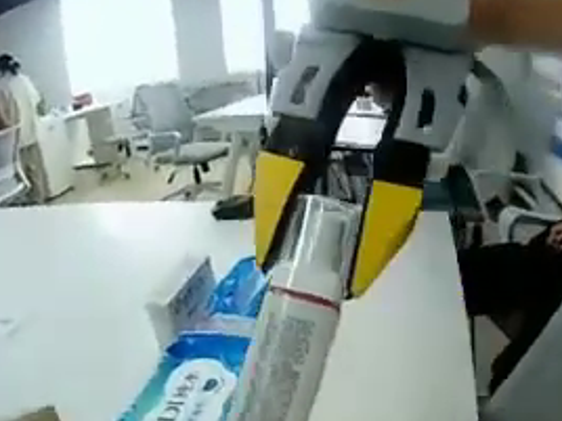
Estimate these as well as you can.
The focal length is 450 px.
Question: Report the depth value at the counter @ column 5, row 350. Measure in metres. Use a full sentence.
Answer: From the viewpoint of this photo, the counter @ column 5, row 350 is 0.46 m away.

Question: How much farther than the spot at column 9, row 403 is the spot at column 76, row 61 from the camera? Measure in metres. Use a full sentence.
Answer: How much farther the spot at column 76, row 61 is than the spot at column 9, row 403 from the camera: 4.12 m.

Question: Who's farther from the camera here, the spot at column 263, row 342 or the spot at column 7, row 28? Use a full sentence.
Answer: Comparing the spot at column 263, row 342 with the spot at column 7, row 28, the object at greater depth is the spot at column 7, row 28.

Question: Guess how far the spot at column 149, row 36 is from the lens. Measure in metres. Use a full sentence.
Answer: The spot at column 149, row 36 lies at roughly 4.38 m from the camera.

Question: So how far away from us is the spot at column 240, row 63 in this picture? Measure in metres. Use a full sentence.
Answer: The spot at column 240, row 63 sits 4.35 m from the camera.

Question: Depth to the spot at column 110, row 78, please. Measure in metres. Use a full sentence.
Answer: The z-distance from the camera to the spot at column 110, row 78 is 4.51 m.

